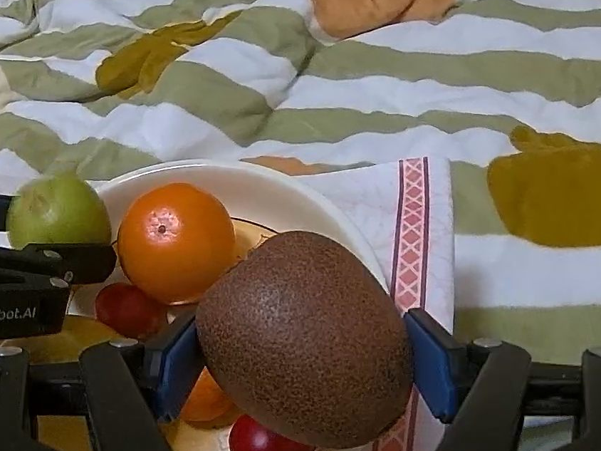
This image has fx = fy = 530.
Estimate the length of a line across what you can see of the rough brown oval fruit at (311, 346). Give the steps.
Physical size ≈ 4.6 cm
Endpoints: (239, 406), (382, 288)
Size in pixels = √((382 - 239)² + (406 - 288)²) = 185 px
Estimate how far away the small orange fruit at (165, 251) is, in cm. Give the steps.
Physical size ≈ 5.7 cm
Endpoints: (134, 284), (216, 198)
Size in pixels = √((216 - 134)² + (284 - 198)²) = 119 px
Distance from the camera = focal length · physical size / size in pixels = 530 · 5.7 / 119 = 25.4 cm
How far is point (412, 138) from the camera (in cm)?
52.0
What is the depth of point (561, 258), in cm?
37.0
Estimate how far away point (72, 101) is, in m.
0.704
